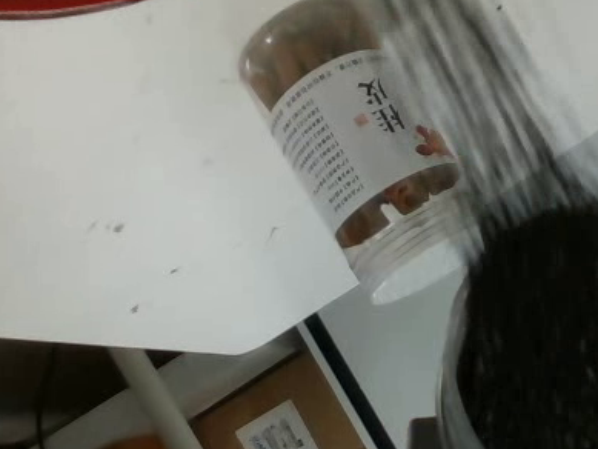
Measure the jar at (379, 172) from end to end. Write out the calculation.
Actual span: about 12.7 cm
Edge pixels: (284, 11), (441, 276)
Span in pixels = sqrt((441 - 284)^2 + (276 - 11)^2) = 308 px
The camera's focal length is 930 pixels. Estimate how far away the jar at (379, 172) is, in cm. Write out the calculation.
Depth = focal length * actual span / span in pixels = 930 * 12.7 / 308 = 38.3 cm
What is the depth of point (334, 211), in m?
0.385
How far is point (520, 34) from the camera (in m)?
0.542
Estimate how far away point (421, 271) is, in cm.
39.5
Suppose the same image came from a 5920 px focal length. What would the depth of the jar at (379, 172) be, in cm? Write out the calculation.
Depth = focal length * actual span / span in pixels = 5920 * 12.7 / 308 = 244.1 cm
